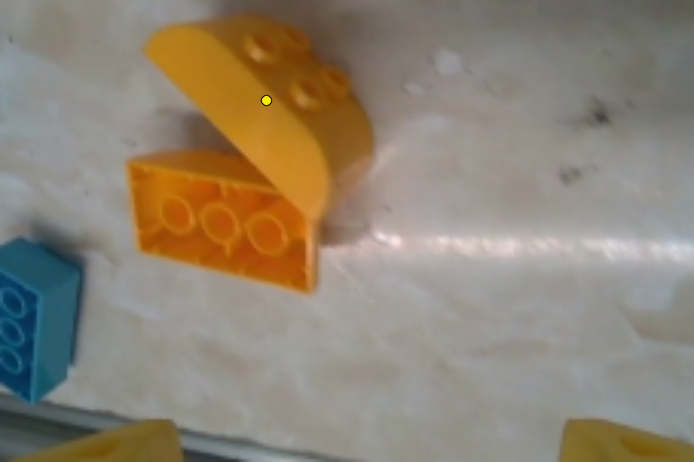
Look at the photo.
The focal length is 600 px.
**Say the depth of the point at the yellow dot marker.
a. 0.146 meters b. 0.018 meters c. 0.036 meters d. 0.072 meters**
a.

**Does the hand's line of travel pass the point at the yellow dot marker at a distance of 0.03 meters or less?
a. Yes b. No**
b.

